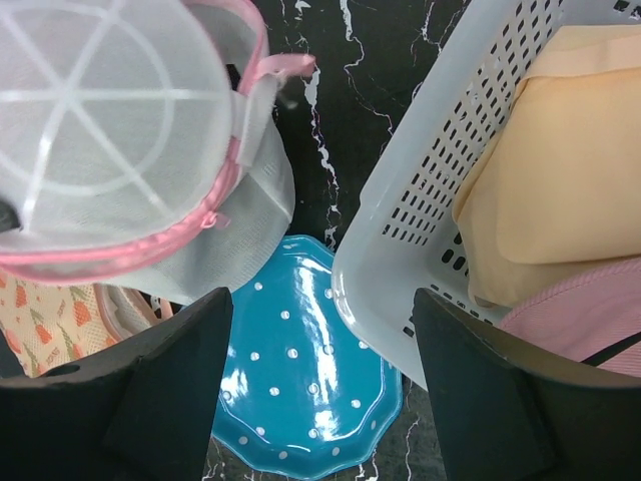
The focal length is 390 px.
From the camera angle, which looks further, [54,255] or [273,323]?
[273,323]

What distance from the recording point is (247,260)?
275 millimetres

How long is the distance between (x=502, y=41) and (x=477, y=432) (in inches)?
7.20

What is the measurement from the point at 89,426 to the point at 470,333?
81 mm

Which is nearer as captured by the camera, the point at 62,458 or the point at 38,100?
the point at 62,458

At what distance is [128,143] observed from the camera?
18.1cm

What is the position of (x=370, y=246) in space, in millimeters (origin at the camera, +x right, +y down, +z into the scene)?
(24, 1, 204)

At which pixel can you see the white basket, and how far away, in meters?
(401,242), 0.237 meters

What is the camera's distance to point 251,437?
0.337 meters

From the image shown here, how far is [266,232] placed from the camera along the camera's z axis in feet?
0.901

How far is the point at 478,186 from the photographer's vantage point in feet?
0.832

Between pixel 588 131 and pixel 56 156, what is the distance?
0.884 feet

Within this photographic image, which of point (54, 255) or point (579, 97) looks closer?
point (54, 255)

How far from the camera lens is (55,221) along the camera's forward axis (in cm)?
17.9

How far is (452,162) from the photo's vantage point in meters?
0.229

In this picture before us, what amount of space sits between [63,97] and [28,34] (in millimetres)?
31

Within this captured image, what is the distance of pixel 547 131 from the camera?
0.227m

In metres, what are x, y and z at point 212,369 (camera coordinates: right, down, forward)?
(-0.035, 0.039, 0.123)

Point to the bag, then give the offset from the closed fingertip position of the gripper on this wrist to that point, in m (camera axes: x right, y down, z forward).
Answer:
(101, 120), offset (-0.100, -0.076, 0.027)
